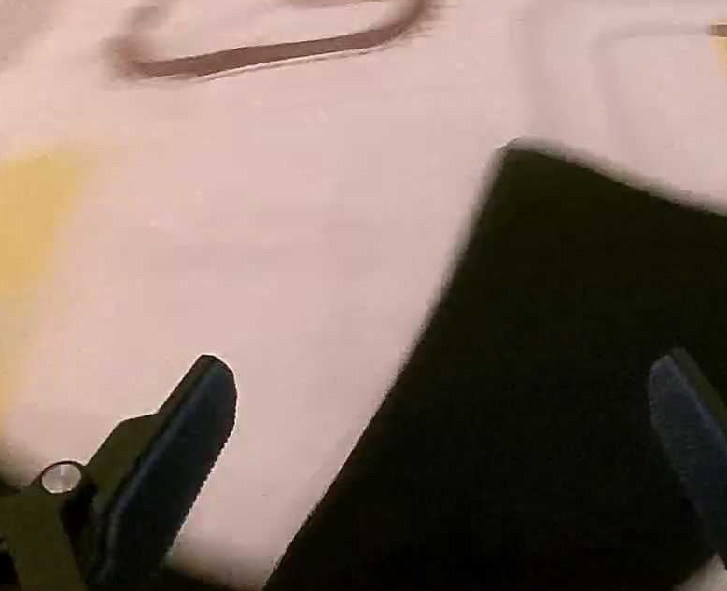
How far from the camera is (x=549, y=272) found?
229 mm

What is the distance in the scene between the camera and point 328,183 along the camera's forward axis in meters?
0.276

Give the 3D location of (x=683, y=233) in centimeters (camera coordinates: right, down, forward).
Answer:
(14.0, -2.4, 22.4)

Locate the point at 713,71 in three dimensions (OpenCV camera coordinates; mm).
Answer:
(201, -125, 268)

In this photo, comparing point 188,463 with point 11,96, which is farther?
point 11,96

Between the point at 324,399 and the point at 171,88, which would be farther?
the point at 171,88

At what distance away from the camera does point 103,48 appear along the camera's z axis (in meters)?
0.384

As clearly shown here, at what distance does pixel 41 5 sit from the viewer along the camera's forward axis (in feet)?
1.500

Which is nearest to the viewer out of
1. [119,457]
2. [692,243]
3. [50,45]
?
[119,457]

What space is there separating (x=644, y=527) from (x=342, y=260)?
0.543ft

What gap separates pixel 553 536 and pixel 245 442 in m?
0.120

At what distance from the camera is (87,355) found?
0.253 m

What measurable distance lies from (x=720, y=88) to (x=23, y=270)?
408 millimetres

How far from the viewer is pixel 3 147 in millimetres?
350

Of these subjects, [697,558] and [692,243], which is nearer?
[697,558]

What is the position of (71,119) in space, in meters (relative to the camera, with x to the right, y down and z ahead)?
(-0.205, -0.111, 0.346)

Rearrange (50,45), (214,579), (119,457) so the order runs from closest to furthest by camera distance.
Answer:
(119,457) < (214,579) < (50,45)

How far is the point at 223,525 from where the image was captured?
0.205m

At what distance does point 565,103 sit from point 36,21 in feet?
1.576

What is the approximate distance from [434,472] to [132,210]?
8.08 inches

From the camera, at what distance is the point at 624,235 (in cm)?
22.9

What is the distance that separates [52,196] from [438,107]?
0.235 meters

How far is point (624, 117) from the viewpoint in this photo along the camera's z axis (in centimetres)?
26.4
